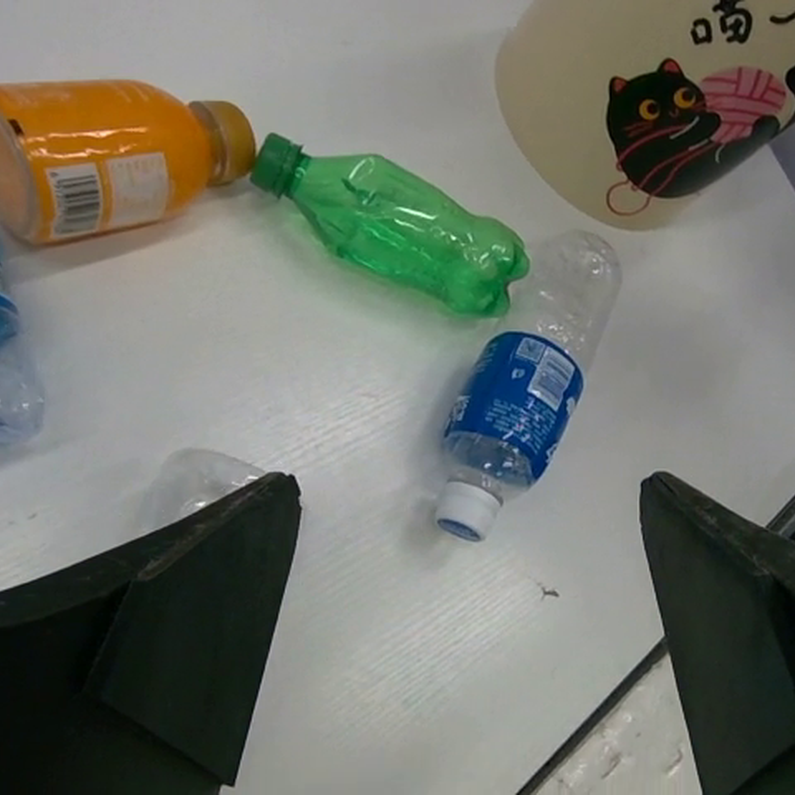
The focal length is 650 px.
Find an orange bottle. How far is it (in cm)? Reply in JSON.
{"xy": [72, 161], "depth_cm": 26.4}
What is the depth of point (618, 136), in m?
0.438
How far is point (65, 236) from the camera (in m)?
0.285
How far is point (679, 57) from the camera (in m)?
0.384
